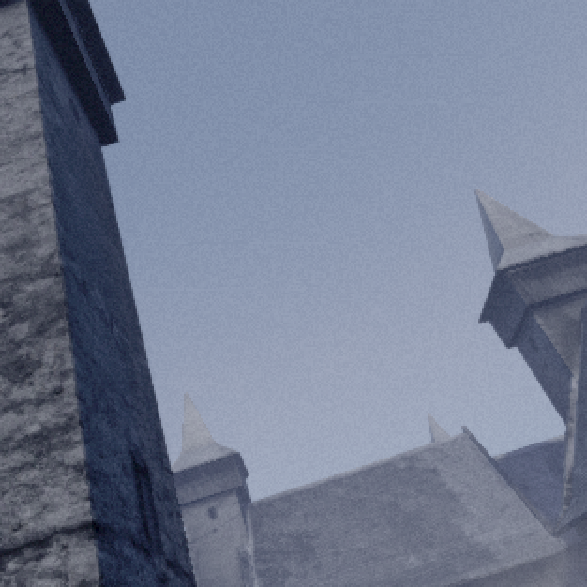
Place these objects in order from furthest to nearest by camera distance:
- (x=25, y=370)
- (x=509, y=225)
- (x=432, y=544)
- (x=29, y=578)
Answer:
1. (x=432, y=544)
2. (x=509, y=225)
3. (x=25, y=370)
4. (x=29, y=578)

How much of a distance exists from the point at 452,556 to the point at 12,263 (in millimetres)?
28578

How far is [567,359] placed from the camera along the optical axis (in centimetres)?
2422

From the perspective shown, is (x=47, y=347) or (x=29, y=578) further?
(x=47, y=347)

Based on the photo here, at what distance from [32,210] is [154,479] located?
10.4 ft

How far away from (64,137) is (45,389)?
390 cm

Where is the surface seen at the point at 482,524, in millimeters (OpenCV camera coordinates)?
(7876, 9847, 31223)

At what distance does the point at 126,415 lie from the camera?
6.30m

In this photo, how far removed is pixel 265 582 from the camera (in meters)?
30.7

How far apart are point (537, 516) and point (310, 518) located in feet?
33.2

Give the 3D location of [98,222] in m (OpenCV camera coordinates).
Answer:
(-2.72, -0.99, 7.91)

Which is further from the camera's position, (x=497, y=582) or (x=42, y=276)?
(x=497, y=582)

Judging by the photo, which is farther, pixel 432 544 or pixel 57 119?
pixel 432 544

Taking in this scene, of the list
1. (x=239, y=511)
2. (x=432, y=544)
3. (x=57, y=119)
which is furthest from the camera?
(x=239, y=511)

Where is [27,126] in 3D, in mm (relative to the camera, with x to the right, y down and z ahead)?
(-3067, -1910, 6270)

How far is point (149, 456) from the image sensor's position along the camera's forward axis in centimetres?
679

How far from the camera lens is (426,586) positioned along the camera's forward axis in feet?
95.1

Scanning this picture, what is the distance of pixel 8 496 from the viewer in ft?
14.6

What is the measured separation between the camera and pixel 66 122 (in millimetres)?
7762

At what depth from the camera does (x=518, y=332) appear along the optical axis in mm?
26851

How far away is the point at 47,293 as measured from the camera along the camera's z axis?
206 inches

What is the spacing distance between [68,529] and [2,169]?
12.3ft

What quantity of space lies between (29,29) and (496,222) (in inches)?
948
